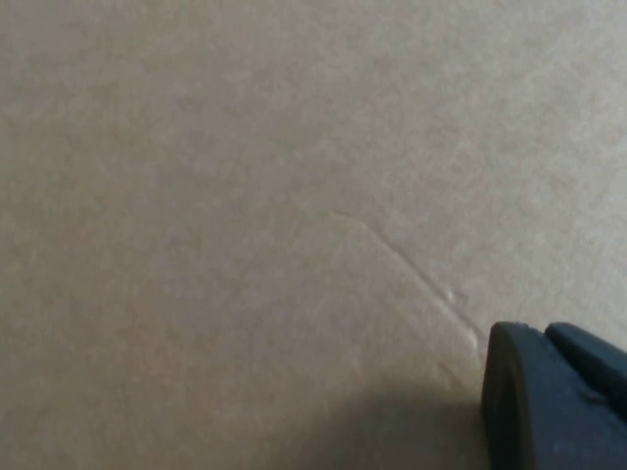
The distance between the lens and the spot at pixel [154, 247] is 0.124 m.
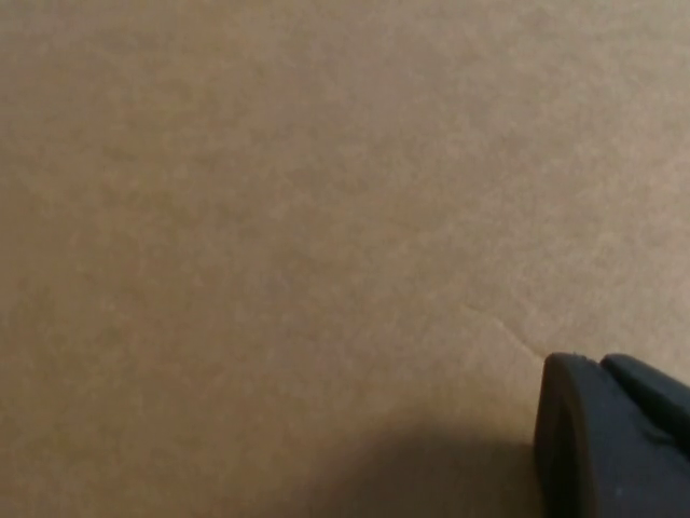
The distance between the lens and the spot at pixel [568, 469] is 0.099 m.
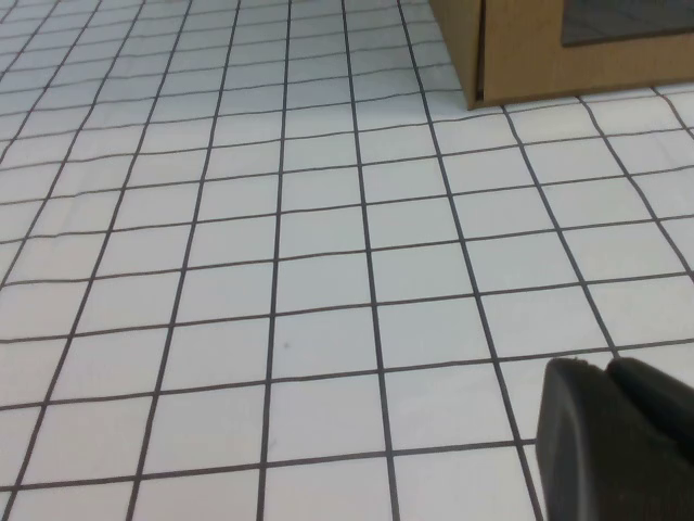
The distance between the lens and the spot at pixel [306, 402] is 0.257 m.
